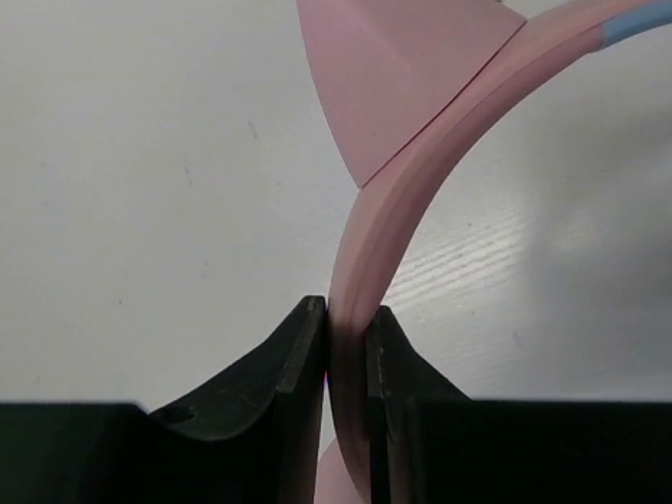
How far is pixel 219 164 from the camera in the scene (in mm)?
422

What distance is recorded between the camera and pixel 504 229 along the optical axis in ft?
1.101

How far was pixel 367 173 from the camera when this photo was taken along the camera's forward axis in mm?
132

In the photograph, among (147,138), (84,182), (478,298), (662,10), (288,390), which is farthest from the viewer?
(84,182)

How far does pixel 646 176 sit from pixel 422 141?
240 mm

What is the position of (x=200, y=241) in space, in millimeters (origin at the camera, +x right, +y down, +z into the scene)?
(-101, -8, 431)

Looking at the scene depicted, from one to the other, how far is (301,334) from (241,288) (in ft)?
0.998

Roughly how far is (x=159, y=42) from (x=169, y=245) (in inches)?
6.20

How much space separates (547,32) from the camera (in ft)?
0.366

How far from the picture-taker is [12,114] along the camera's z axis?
515 millimetres

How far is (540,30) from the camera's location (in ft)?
0.371

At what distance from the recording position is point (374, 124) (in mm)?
128

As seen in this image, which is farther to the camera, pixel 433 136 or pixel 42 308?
pixel 42 308

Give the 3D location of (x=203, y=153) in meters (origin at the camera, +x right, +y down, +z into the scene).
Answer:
(-0.098, -0.074, 0.428)

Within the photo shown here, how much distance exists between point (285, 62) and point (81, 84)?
0.195m

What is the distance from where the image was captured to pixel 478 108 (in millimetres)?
114

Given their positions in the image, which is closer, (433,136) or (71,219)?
(433,136)

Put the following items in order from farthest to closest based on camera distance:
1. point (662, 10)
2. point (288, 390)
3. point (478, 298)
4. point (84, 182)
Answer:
point (84, 182) → point (478, 298) → point (662, 10) → point (288, 390)

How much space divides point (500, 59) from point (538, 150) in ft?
0.755

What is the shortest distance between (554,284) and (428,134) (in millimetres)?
237

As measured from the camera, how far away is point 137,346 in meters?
0.460

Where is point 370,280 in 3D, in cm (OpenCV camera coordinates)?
(0.8, 0.6, 12.8)
